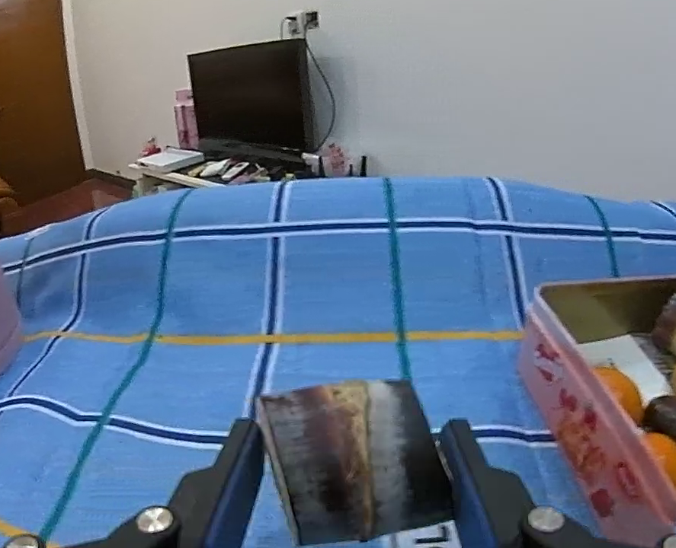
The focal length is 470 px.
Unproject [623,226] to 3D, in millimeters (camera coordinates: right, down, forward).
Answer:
(208, -39, 295)

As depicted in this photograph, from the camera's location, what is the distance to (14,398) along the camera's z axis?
8.96 inches

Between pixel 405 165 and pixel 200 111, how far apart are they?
3.593 feet

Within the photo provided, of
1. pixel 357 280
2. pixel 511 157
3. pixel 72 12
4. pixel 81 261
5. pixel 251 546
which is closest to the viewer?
pixel 251 546

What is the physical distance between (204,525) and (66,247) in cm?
33.2

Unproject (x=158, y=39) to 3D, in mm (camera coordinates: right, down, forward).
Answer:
(-1090, -1443, 2431)

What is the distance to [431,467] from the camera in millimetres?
89

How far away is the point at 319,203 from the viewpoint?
0.325 meters

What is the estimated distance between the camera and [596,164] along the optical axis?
1131 millimetres

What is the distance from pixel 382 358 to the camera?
0.256 m

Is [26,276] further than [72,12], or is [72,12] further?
[72,12]

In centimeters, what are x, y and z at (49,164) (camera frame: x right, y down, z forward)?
(-268.9, -108.4, 368.3)

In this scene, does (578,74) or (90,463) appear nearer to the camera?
(90,463)

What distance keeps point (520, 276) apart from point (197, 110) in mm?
2123

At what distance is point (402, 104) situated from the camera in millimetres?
1518

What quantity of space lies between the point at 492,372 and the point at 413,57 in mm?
1417

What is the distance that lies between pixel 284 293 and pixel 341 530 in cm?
21.9

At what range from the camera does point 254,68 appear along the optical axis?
1735 millimetres

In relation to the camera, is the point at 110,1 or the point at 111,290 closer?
the point at 111,290

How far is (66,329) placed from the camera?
29.4 cm

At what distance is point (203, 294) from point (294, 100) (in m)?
1.519

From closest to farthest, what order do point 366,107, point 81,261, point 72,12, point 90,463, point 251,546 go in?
point 251,546
point 90,463
point 81,261
point 366,107
point 72,12

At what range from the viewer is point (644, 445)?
127 mm
